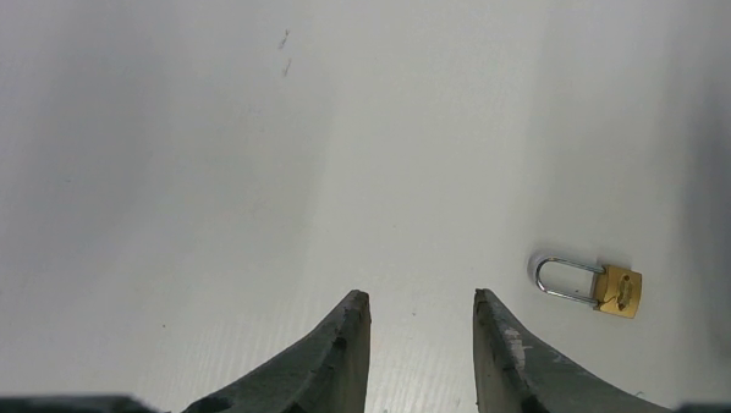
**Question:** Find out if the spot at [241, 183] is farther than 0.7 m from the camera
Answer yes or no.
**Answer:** No.

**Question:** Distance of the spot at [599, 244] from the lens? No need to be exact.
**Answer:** 0.33 m.

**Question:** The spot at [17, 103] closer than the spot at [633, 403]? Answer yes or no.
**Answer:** No.

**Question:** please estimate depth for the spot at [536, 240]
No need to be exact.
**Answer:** 0.32 m.

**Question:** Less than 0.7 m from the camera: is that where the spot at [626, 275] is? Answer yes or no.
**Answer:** Yes.

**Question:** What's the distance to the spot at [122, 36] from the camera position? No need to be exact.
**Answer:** 0.30 m.

